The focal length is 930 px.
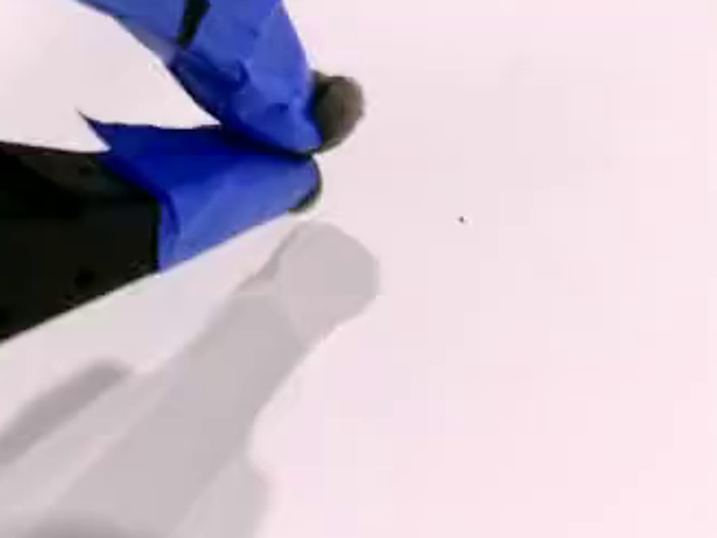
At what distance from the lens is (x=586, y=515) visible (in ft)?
0.410

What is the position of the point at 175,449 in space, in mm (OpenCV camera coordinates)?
(-28, 31, 152)

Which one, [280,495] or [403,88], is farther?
[403,88]

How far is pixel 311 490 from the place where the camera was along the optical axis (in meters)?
0.140

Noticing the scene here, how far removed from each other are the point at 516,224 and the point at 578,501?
5.3 centimetres

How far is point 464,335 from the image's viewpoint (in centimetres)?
14.9

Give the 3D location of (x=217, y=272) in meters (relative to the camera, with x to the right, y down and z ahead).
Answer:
(-0.026, 0.000, 0.175)

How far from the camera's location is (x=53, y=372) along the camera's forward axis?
17.1 cm

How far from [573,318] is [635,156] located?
0.037 metres

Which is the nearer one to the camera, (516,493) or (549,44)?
(516,493)

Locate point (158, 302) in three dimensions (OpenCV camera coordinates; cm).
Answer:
(-3.6, 0.7, 17.5)

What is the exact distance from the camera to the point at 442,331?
15.1 centimetres

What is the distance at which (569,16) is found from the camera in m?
0.191

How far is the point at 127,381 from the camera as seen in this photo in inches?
6.48

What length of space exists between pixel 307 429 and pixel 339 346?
16 mm

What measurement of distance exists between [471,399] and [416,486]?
16 millimetres

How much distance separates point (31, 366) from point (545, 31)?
0.122m

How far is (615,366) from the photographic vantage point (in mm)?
140

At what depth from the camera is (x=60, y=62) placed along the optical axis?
23.4 centimetres

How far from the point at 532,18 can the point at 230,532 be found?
0.127 meters
